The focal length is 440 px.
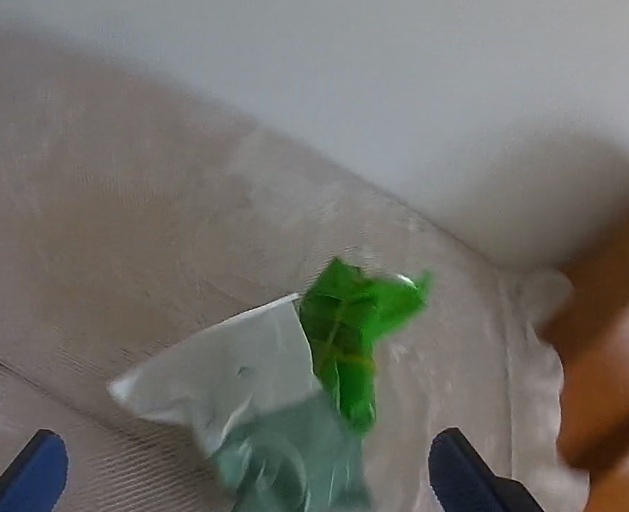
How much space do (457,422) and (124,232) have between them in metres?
0.24

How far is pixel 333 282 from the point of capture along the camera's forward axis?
216 mm

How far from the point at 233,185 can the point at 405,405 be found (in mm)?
188

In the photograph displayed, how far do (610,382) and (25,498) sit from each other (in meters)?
0.43

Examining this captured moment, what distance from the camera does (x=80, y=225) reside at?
225 millimetres

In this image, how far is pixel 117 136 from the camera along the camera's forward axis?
0.949 feet

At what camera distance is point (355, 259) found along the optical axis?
1.042 feet

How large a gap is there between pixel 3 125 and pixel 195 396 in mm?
248

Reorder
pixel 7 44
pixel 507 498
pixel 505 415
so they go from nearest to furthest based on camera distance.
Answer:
pixel 507 498
pixel 505 415
pixel 7 44

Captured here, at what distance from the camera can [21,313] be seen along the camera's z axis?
0.17 metres

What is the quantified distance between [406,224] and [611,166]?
0.692 feet

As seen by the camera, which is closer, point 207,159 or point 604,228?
point 207,159

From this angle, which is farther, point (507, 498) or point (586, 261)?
point (586, 261)

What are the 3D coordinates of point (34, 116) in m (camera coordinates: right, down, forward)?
(-0.198, -0.110, 0.266)

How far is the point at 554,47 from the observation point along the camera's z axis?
0.961 ft

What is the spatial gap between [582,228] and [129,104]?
425 millimetres

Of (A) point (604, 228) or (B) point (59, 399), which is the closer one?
(B) point (59, 399)

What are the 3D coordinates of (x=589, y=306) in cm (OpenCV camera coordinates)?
(24.7, 3.6, 33.6)

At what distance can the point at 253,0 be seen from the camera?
320 millimetres

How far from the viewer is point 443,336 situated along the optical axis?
0.31 m

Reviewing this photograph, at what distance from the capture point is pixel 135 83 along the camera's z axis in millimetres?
350

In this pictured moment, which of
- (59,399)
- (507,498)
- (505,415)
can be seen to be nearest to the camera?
(507,498)

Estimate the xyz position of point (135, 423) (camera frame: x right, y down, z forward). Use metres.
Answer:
(-0.077, 0.072, 0.170)
